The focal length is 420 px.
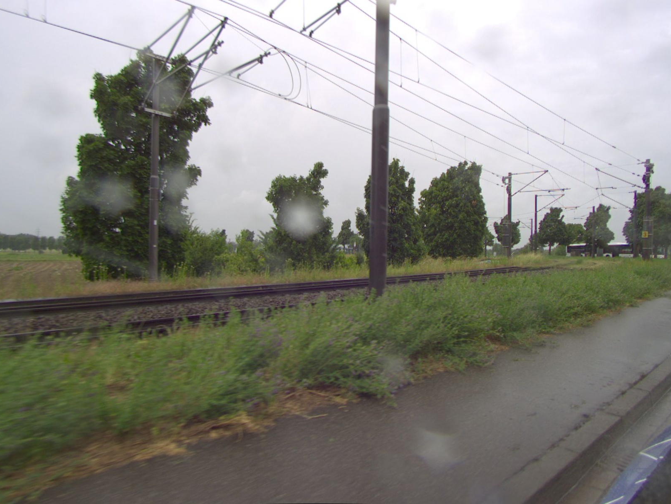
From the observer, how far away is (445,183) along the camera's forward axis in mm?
38973

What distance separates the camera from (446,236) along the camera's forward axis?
37.5 metres

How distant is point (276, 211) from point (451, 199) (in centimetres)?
2013

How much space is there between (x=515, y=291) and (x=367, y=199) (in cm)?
2299

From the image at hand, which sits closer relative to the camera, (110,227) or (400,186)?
(110,227)

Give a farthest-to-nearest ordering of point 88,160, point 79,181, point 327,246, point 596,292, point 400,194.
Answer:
point 400,194 → point 327,246 → point 79,181 → point 88,160 → point 596,292

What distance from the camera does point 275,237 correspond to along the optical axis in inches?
917

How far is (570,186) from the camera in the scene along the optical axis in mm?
32182

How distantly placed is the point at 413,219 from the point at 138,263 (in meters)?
19.2

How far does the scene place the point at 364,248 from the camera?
30.9m

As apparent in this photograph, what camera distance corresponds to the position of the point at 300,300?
10541 mm

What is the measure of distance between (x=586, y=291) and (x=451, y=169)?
3255cm

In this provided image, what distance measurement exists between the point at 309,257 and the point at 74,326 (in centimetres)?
1834

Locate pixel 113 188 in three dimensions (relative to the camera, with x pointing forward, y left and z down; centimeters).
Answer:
(1568, 857, -236)

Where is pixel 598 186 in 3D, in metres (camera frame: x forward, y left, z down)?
(30.71, -18.92, -4.53)

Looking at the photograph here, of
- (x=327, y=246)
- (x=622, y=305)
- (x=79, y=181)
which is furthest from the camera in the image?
(x=327, y=246)

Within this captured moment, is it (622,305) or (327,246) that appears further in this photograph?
(327,246)

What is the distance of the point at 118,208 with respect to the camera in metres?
14.7

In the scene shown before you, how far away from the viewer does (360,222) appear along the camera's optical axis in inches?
1145

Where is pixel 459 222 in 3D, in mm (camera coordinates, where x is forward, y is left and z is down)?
(37116, -10904, -2501)

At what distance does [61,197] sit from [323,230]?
1259cm

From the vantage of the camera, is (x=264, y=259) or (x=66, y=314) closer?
(x=66, y=314)

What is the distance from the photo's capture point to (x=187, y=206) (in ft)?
58.2
